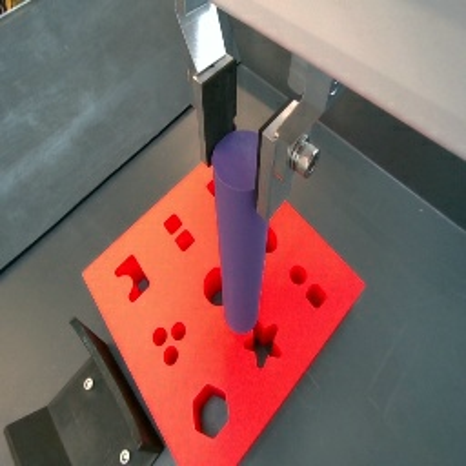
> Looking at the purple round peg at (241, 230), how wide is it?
about 1.1 inches
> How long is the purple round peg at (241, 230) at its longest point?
about 5.4 inches
